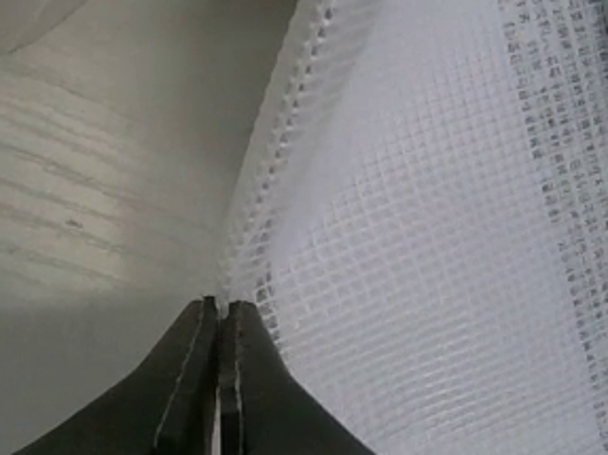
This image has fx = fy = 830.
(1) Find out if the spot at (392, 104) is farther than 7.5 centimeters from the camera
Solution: yes
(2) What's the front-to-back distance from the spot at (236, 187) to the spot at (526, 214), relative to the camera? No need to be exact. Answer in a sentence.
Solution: Measured from the camera, the spot at (526, 214) sits behind the spot at (236, 187) by 4 centimeters.
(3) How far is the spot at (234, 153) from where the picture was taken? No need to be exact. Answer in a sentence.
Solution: Looking through the camera, the spot at (234, 153) is about 17 centimeters away.
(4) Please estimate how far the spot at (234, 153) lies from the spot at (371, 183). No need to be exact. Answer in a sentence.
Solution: The distance from the spot at (234, 153) to the spot at (371, 183) is 3 centimeters.
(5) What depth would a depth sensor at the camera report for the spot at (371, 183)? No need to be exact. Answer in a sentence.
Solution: The photo places the spot at (371, 183) at a depth of 18 centimeters.
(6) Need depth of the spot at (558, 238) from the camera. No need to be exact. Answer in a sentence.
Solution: From the viewpoint of this photo, the spot at (558, 238) is 20 centimeters away.
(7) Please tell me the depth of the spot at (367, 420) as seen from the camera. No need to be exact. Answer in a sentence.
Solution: The photo places the spot at (367, 420) at a depth of 18 centimeters.
